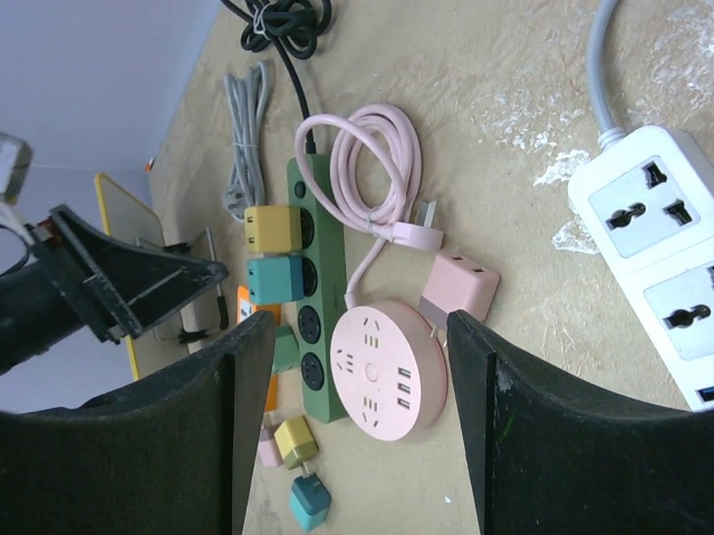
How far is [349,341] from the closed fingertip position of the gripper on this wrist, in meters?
0.220

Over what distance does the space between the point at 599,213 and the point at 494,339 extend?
4.96 inches

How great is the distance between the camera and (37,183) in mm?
816

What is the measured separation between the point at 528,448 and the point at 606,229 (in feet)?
0.521

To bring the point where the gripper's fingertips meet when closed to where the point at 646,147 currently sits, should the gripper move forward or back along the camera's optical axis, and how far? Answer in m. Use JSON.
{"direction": "forward", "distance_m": 0.037}

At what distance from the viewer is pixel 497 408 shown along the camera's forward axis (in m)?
0.095

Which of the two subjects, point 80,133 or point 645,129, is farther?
point 80,133

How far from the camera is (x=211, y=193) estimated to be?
638 mm

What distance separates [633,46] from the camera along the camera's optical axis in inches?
8.36

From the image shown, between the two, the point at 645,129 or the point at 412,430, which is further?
the point at 412,430

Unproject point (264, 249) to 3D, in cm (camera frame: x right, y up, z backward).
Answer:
(-8.5, 2.1, -37.5)

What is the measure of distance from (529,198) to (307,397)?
0.922ft

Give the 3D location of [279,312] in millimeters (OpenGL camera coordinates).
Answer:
(-99, -46, -510)

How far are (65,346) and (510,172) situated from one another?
2.608 feet

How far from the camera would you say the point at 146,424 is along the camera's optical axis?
62 mm

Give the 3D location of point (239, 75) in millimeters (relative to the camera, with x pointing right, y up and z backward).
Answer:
(-154, 243, -533)

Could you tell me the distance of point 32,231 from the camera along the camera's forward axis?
0.904 ft

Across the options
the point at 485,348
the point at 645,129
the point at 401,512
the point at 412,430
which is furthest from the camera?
the point at 401,512

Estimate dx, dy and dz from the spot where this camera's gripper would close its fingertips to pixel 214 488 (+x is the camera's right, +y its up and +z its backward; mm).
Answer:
(-30, -29, 59)

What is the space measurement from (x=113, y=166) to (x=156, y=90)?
0.256 m

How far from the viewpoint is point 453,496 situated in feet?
1.092

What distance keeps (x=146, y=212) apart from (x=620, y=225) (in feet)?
2.240

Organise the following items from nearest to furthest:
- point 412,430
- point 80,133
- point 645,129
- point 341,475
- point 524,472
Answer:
point 524,472, point 645,129, point 412,430, point 341,475, point 80,133

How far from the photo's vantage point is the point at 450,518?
13.33 inches

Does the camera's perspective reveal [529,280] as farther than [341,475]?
No

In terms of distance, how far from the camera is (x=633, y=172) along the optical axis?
0.191m

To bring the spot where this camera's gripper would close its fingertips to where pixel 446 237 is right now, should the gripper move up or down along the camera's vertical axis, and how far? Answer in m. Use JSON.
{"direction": "up", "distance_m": 0.041}
